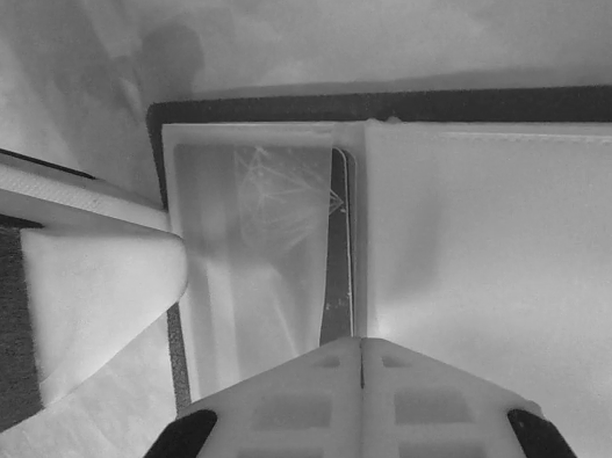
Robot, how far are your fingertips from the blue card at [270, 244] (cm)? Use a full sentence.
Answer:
The separation between the fingertips and the blue card at [270, 244] measures 3.8 cm.
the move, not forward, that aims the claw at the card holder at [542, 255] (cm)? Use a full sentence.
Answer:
To aim the arm at the card holder at [542, 255], jog it 3.3 cm right and 2.6 cm up.
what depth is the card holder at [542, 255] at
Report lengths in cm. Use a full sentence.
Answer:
From the viewpoint of this photo, the card holder at [542, 255] is 8.2 cm away.
